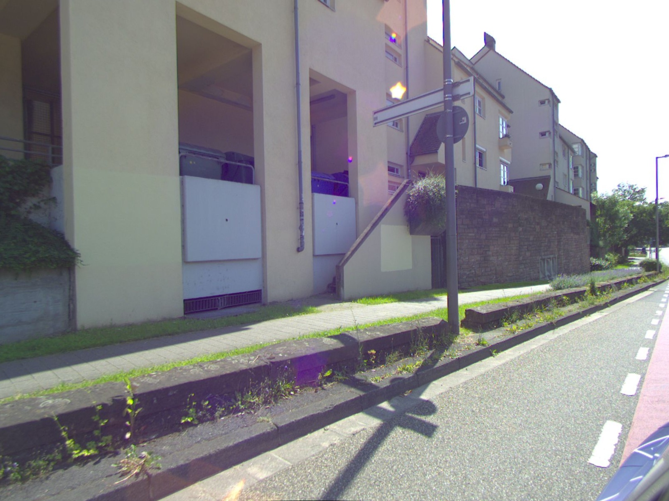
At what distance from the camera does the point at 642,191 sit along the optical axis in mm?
61754

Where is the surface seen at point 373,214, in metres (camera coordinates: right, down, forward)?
(1.21, -1.09, 13.13)

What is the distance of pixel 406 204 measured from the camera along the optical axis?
1300cm

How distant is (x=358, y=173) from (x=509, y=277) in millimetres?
8810

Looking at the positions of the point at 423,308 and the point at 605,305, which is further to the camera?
the point at 605,305

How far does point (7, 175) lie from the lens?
243 inches

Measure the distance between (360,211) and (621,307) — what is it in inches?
297

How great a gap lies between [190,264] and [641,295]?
15.4m

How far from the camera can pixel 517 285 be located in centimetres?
1600

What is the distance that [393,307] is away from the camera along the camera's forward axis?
903 centimetres

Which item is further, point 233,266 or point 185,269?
point 233,266

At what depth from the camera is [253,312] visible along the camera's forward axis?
801 centimetres

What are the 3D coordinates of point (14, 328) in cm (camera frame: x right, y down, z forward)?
(-442, 104, 552)

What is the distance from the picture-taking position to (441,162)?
58.8ft

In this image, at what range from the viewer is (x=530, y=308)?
28.7 ft

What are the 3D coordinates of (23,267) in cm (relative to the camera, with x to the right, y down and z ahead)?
(-430, 23, 552)

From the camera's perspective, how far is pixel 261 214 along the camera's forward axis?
945 cm

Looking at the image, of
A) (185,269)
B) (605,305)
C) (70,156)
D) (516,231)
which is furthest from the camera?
(516,231)

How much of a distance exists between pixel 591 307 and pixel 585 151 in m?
53.3

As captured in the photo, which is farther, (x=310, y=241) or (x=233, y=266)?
(x=310, y=241)

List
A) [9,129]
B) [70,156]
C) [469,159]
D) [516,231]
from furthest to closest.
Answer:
[469,159]
[516,231]
[9,129]
[70,156]

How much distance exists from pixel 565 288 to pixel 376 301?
5631 millimetres

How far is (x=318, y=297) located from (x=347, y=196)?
376 centimetres
